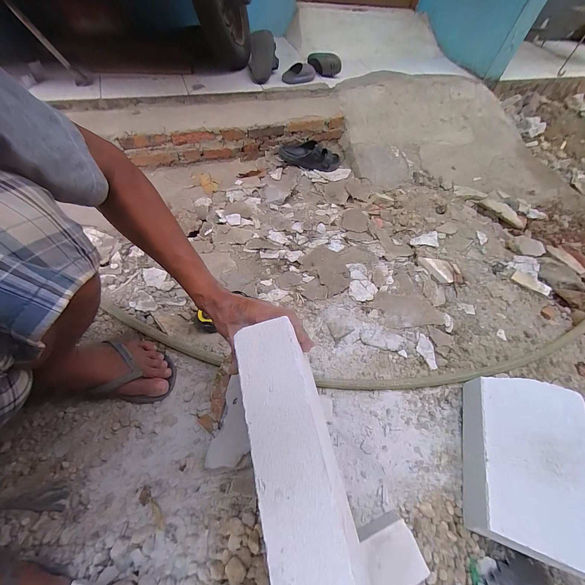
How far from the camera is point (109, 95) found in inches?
36.16

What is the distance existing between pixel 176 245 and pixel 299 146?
0.880 meters

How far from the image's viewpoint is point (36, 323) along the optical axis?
0.185m

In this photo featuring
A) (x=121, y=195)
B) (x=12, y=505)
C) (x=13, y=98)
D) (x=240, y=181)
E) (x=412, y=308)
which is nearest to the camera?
(x=13, y=98)

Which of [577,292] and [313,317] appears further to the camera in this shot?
[577,292]

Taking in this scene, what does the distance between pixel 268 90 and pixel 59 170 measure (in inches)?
40.40

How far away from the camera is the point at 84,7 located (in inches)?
38.37

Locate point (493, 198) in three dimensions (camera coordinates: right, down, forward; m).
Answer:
(0.822, -0.385, 1.107)

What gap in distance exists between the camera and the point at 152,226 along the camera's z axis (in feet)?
1.273

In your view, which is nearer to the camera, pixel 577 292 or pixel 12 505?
pixel 12 505

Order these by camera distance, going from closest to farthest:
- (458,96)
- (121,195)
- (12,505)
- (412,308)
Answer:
(121,195) → (12,505) → (412,308) → (458,96)

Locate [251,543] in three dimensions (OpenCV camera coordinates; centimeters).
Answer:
(-6.4, 38.9, 42.0)

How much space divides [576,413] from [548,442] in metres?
0.095

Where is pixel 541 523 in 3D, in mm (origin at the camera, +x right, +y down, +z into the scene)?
(383, 354, 416)

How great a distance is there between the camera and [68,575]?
1.329 ft

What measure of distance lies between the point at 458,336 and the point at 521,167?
1007 millimetres

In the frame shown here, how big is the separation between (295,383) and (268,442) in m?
0.066

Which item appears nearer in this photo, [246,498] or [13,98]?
[13,98]

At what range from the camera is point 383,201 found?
104.7 cm

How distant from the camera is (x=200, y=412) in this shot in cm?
53.1

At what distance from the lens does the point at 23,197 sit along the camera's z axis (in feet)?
0.656

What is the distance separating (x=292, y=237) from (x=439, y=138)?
2.963 ft

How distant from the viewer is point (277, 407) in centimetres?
30.1
